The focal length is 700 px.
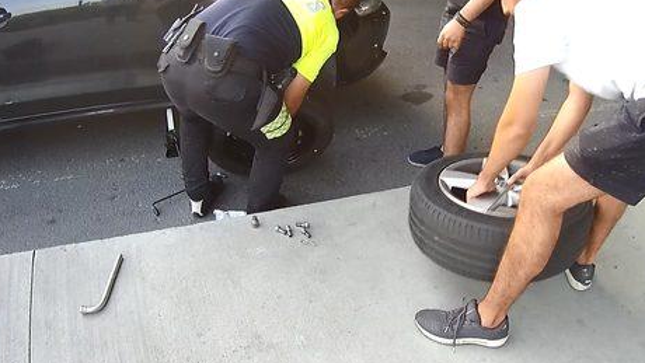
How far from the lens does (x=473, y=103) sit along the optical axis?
4688 mm

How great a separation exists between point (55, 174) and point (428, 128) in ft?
7.43

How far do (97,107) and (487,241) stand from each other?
2.64 metres

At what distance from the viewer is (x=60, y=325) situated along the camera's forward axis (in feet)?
8.35

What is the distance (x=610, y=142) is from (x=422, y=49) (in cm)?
357

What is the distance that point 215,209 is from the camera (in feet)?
12.4

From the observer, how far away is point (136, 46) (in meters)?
4.00

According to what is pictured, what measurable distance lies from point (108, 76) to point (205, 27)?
129 cm

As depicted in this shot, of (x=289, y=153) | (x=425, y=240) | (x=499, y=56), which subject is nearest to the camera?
(x=425, y=240)

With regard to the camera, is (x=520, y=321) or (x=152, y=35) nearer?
(x=520, y=321)

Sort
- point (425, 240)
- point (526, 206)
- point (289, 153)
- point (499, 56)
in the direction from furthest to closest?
point (499, 56) > point (289, 153) > point (425, 240) > point (526, 206)

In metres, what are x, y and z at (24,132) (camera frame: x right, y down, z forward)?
(-1.91, -0.32, 4.63)

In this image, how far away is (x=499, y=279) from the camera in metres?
2.30

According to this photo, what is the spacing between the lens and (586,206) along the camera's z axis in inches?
96.7

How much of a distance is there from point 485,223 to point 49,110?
2794 mm

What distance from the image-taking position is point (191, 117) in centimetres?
336

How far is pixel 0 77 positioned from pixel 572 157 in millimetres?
3233

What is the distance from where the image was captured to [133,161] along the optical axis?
4.27 m

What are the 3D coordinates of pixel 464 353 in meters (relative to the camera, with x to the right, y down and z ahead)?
(0.49, 0.59, 2.38)

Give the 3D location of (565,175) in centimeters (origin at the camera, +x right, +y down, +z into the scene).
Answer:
(74, -2, 209)

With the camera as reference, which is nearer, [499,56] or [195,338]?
[195,338]

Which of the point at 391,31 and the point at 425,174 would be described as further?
the point at 391,31

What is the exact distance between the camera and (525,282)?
2251mm
